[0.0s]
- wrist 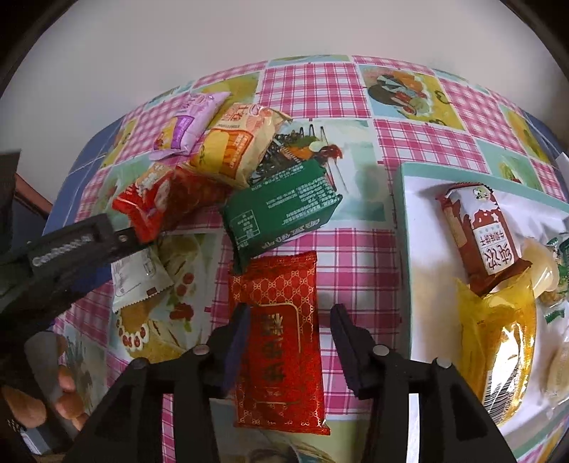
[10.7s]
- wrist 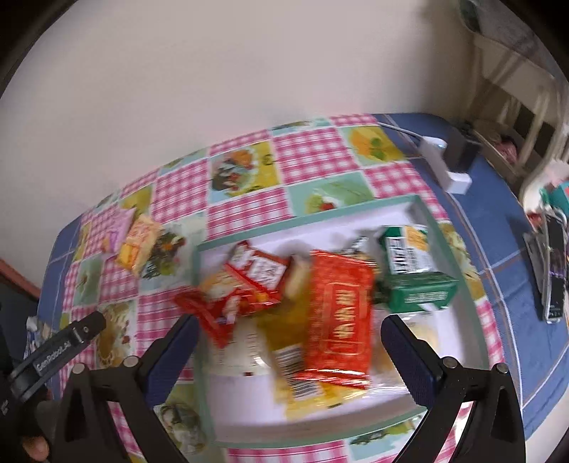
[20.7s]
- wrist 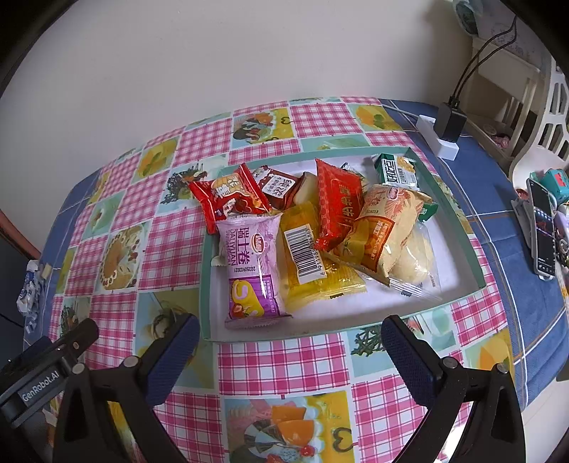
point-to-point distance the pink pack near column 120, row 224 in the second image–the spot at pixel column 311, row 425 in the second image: 420 millimetres
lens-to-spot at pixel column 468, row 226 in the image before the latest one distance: 232 millimetres
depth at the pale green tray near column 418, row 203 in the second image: 238 millimetres
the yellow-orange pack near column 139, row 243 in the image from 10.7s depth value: 270 millimetres
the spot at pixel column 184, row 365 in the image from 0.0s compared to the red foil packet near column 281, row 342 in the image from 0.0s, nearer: the spot at pixel column 184, row 365 in the image from 0.0s
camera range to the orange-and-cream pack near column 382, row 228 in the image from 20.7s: 144 millimetres
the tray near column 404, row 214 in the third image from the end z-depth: 110 millimetres
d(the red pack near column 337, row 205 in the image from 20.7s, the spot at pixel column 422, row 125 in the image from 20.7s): 321 millimetres
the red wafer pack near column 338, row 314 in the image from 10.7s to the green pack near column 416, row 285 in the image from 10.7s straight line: 69 millimetres
